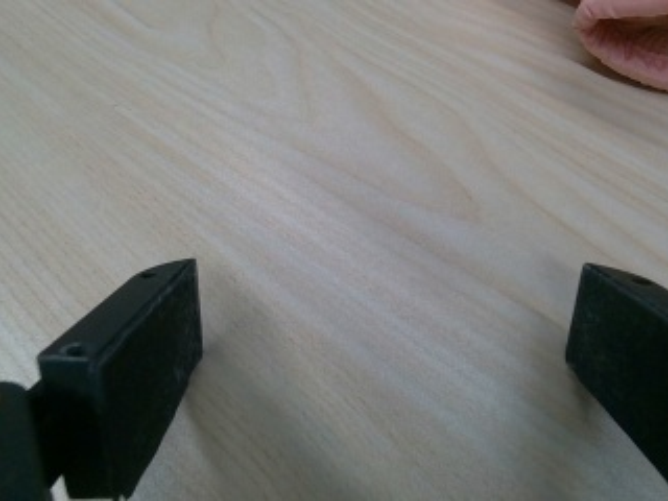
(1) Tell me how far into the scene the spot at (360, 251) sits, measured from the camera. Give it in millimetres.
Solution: 114
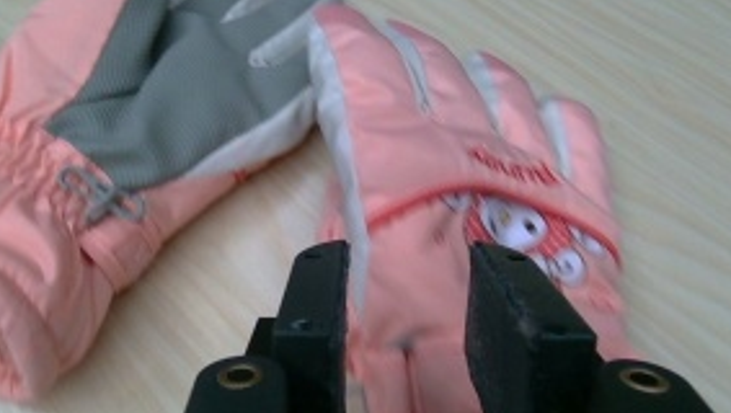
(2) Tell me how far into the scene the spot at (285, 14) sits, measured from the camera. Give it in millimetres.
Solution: 235
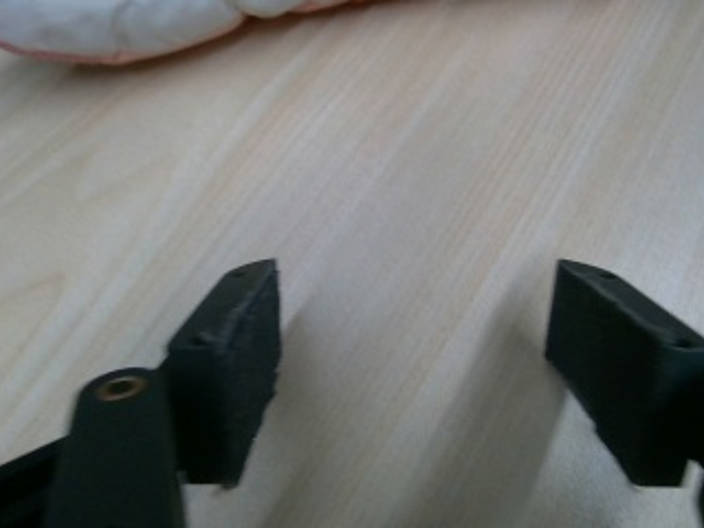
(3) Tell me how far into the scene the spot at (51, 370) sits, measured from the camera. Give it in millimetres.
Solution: 112
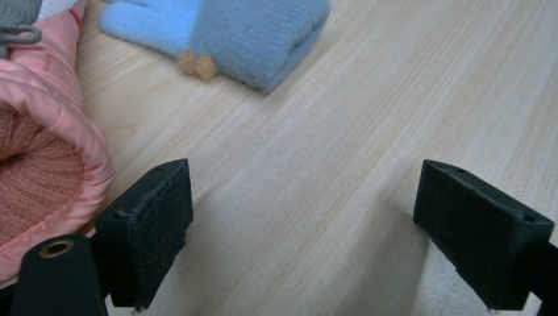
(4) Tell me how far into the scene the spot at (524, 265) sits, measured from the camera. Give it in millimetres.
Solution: 62
